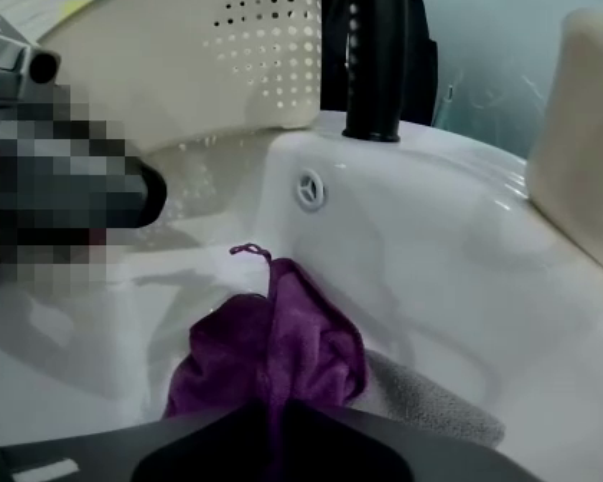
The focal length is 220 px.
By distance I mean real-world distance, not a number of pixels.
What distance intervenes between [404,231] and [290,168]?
0.332ft

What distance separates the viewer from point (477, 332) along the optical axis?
0.08 m

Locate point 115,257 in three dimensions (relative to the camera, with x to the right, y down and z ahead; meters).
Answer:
(-0.246, 0.010, 0.232)

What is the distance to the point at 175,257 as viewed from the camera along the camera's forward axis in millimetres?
236

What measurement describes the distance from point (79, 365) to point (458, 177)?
32.1 centimetres

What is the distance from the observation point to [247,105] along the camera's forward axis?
166 millimetres

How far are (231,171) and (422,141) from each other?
0.565 feet

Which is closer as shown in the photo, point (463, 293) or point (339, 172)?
point (463, 293)

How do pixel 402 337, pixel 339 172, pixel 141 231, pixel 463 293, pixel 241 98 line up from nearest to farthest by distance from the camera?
pixel 463 293, pixel 402 337, pixel 339 172, pixel 241 98, pixel 141 231

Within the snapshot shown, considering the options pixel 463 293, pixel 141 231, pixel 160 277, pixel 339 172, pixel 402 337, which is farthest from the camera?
pixel 141 231

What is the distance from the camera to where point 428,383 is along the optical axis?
0.11 m

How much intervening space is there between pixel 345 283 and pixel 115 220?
13.4 cm

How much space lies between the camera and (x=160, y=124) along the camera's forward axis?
157mm

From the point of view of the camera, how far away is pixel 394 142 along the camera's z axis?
0.16 metres

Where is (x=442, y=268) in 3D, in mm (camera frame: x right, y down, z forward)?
(69, 11, 97)

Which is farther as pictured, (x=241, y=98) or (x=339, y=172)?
(x=241, y=98)

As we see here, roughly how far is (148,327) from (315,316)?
0.507ft

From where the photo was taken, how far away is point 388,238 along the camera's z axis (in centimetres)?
12.0

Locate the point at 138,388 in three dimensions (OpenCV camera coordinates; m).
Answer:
(-0.129, 0.111, 0.117)

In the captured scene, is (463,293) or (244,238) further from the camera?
(244,238)

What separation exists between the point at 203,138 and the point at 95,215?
139mm

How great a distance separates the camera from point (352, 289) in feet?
0.47

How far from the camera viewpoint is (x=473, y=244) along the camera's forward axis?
86 mm
